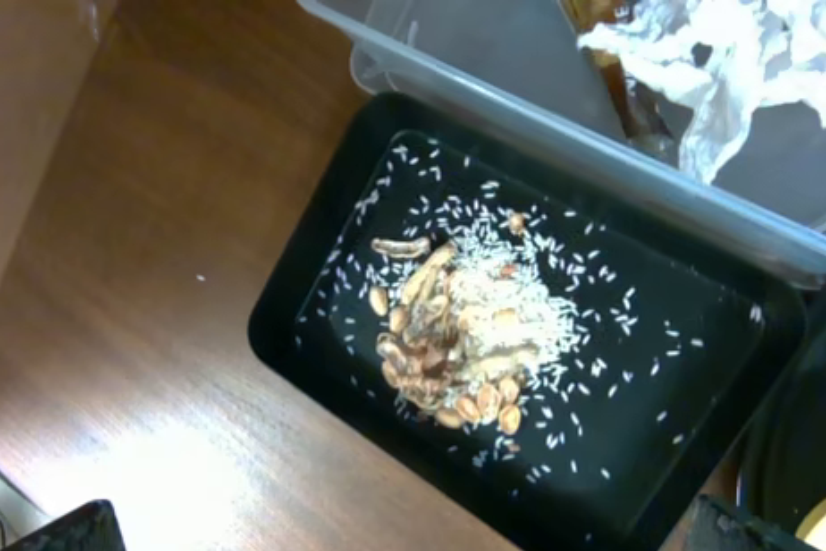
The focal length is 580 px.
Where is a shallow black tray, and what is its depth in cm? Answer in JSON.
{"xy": [676, 467], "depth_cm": 32.2}
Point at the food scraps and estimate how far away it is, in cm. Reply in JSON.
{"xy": [460, 340], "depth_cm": 36.2}
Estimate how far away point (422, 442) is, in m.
0.372
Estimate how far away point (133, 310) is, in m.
0.462
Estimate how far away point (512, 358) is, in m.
0.353
